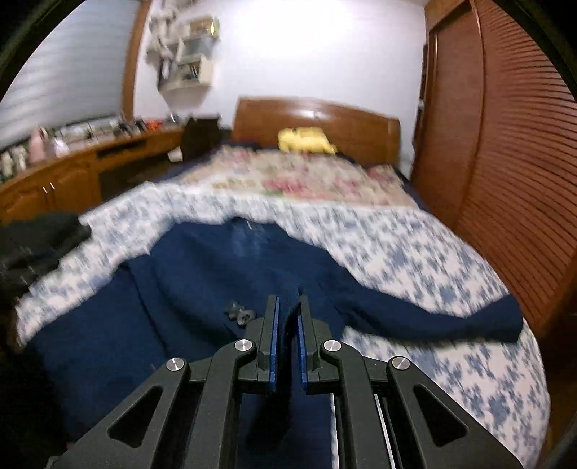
The distance separating the surface at (303, 151) and the surface at (197, 99) is roughly 129 cm.
The scene depth at the surface at (197, 99) is 181 cm.
The distance from the surface at (383, 82) to the surface at (446, 217) is 151 cm.
The distance separating the surface at (243, 121) and the surface at (266, 438) is roughly 217 cm.
